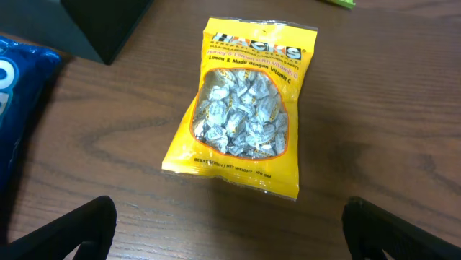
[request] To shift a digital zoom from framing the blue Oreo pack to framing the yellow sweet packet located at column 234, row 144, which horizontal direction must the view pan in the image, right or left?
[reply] right
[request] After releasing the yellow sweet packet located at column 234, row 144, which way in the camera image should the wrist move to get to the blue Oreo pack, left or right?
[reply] left
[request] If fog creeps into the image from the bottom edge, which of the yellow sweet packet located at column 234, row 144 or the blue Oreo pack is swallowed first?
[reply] the yellow sweet packet
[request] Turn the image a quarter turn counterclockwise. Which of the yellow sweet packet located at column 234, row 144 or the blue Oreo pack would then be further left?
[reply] the blue Oreo pack
